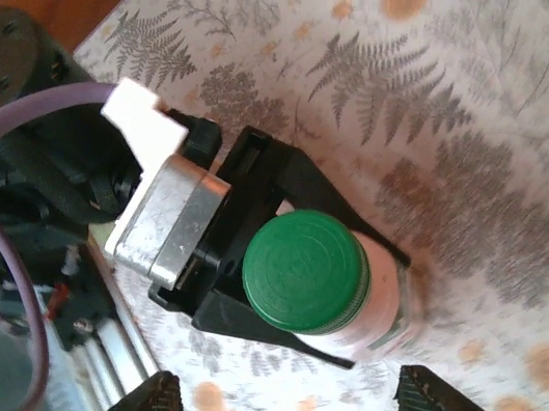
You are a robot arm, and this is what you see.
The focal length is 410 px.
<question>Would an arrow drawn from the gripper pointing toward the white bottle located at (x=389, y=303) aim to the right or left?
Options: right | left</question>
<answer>right</answer>
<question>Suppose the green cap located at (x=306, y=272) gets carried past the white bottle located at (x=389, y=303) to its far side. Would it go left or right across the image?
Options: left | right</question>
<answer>right</answer>
